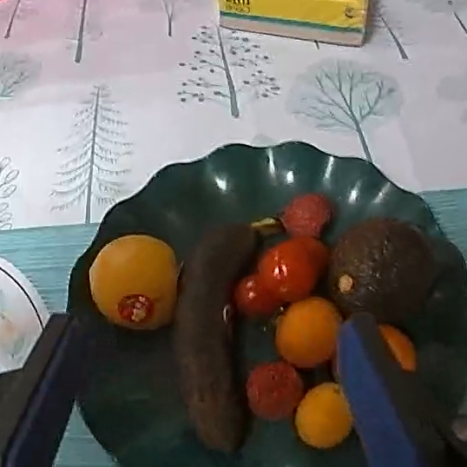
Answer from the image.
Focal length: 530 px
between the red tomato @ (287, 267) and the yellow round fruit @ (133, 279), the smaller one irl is the red tomato.
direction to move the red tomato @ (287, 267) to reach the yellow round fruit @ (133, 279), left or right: left
